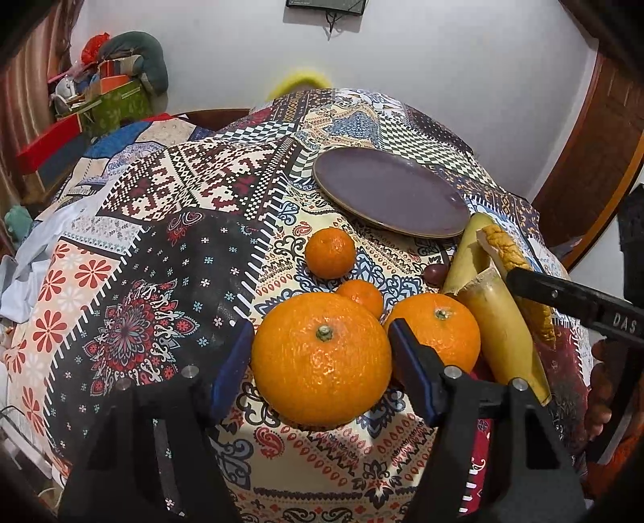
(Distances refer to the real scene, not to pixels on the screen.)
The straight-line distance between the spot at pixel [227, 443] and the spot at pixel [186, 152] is 33.5 centimetres.
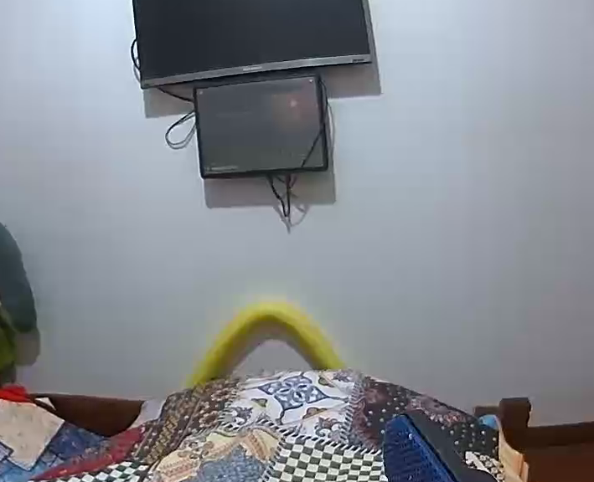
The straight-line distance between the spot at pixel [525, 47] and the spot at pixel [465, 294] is 81.4 centimetres.
